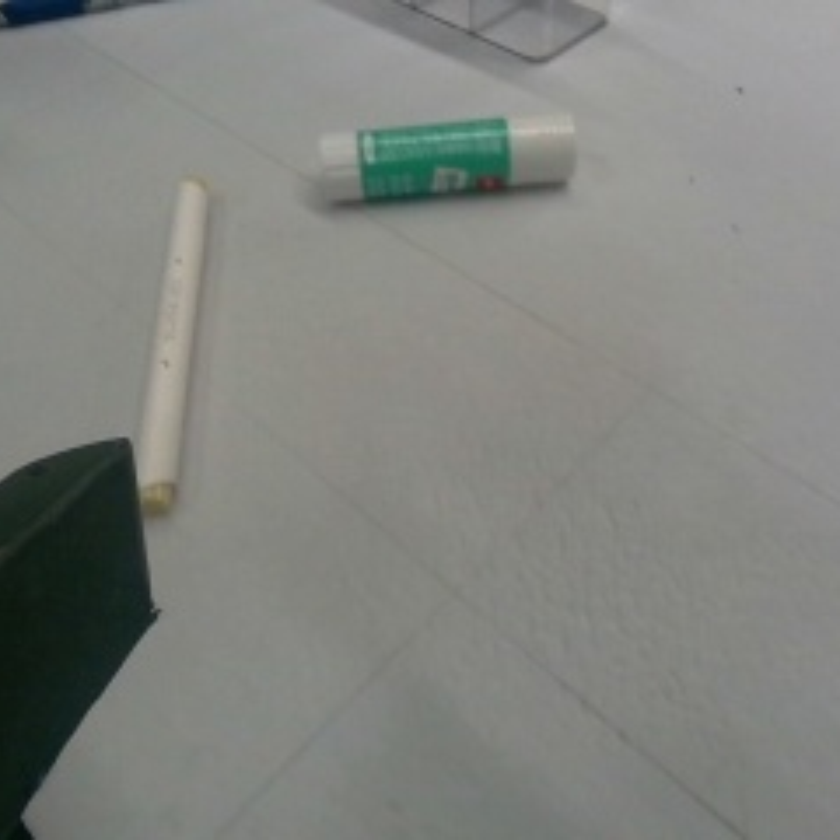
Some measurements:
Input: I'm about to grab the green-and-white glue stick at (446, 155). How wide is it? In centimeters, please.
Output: Around 2.5 cm
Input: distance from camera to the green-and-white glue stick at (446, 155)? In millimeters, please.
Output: Around 283 mm
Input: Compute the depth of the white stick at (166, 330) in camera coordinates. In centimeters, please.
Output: Around 24.7 cm
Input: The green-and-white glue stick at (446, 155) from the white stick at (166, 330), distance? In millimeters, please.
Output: Around 120 mm
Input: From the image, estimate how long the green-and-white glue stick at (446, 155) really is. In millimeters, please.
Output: Around 100 mm
